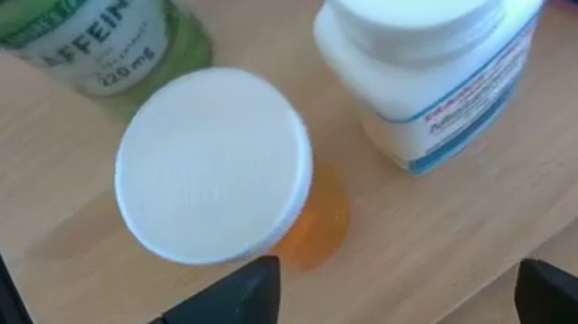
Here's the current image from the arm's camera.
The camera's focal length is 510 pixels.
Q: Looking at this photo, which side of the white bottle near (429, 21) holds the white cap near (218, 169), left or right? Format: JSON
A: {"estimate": "left"}
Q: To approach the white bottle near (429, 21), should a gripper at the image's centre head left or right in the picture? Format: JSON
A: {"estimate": "right"}
